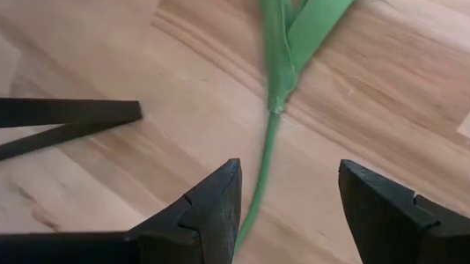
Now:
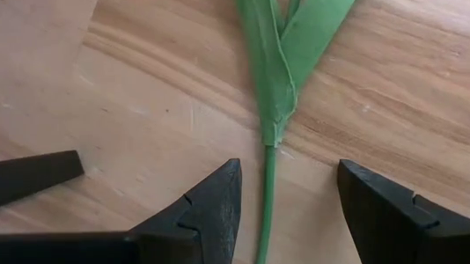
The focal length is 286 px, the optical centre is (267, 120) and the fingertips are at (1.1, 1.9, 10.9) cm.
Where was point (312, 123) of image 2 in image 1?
[308, 100]
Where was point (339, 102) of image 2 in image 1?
[330, 85]
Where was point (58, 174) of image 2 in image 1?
[124, 115]
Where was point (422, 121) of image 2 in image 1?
[393, 106]
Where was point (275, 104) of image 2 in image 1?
[279, 81]
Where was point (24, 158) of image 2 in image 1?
[100, 101]
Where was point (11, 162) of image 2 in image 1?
[90, 102]
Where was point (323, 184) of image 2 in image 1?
[314, 147]
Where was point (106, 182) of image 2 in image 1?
[156, 127]
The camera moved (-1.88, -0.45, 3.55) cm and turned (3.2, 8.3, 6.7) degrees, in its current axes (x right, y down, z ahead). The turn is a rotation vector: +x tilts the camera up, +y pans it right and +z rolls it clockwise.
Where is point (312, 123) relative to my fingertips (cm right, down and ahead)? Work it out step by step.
Same point in image 1: (308, 100)
Lens distortion: small
With the camera's turn undone = (308, 100) rotated by (-3.2, -8.3, -6.7) degrees = (265, 114)
Parallax in x = 265 - 312 = -47 px
Pixels from centre = 265 - 267 = -2 px
Depth = (focal length · move right - pixels from centre · move ahead) / parallax = (286 · (-1.88) - (-2) · 3.55) / (-47) = (-537.68 - (-7.1)) / (-47) = -530.58 / (-47) = 11.3 cm
Right of the camera = (x - centre x) · depth / focal length = (312 - 267) · 11.3 / 286 = 1.8 cm
Down from the camera = (y - centre y) · depth / focal length = (123 - 120) · 11.3 / 286 = 0.1 cm
Offset = (right, down, depth) - fingertips = (1.8, 0.1, 11.3) - (1.1, 1.9, 10.9) = (0.7, -1.8, 0.4) cm
Between the fingers? maybe
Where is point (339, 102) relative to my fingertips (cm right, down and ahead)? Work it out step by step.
Same point in image 1: (330, 85)
Lens distortion: small
With the camera's turn undone = (330, 85) rotated by (-3.2, -8.3, -6.7) degrees = (284, 97)
Parallax in x = 284 - 339 = -55 px
Pixels from centre = 284 - 267 = 17 px
Depth = (focal length · move right - pixels from centre · move ahead) / parallax = (286 · (-1.88) - 17 · 3.55) / (-55) = (-537.68 - 60.35) / (-55) = -598.03 / (-55) = 10.9 cm
Right of the camera = (x - centre x) · depth / focal length = (339 - 267) · 10.9 / 286 = 2.7 cm
Down from the camera = (y - centre y) · depth / focal length = (102 - 120) · 10.9 / 286 = -0.7 cm
Offset = (right, down, depth) - fingertips = (2.7, -0.7, 10.9) - (1.1, 1.9, 10.9) = (1.6, -2.6, 0.0) cm
Between the fingers? no
